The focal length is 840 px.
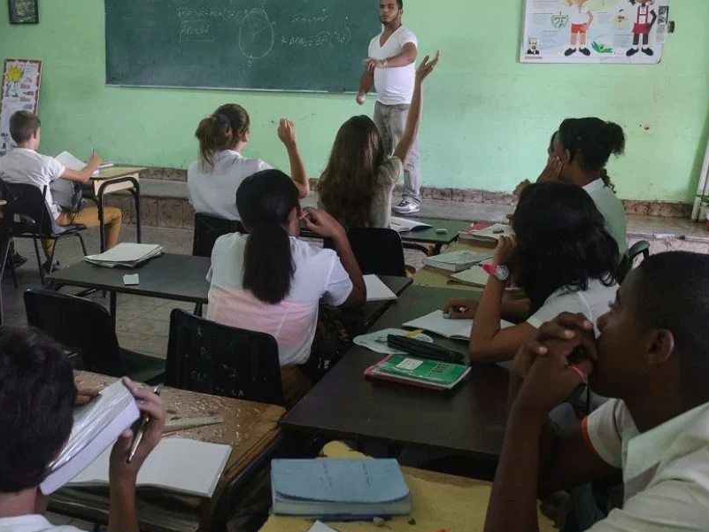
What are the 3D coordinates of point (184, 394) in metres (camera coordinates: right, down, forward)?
(-0.39, 0.30, 1.92)

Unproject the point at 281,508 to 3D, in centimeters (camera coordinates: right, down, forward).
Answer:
(-12, 41, 140)

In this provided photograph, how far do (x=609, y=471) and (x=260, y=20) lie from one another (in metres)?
6.33

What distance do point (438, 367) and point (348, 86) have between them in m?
5.27

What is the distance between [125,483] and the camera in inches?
50.4

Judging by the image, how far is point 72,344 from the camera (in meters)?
2.67

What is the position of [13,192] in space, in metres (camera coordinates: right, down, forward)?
(-2.06, -0.44, 4.98)

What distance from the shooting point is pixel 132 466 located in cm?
128

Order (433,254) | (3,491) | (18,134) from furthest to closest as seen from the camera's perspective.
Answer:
(18,134) > (433,254) > (3,491)

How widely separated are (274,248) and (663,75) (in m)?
4.71

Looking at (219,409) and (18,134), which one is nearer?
(219,409)

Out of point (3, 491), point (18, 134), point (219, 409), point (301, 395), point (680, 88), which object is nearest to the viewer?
point (3, 491)

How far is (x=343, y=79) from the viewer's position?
277 inches

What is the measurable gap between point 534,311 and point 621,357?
3.37ft

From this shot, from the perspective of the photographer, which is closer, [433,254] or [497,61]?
[433,254]

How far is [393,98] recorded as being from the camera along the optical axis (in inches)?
248

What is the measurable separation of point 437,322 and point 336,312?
437 millimetres

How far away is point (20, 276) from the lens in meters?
5.72

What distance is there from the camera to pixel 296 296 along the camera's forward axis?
257 centimetres

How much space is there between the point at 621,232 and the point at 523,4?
3.45m

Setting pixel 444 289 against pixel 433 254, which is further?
pixel 433 254

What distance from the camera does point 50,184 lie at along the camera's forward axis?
17.3 feet

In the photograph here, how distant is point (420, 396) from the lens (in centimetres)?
193
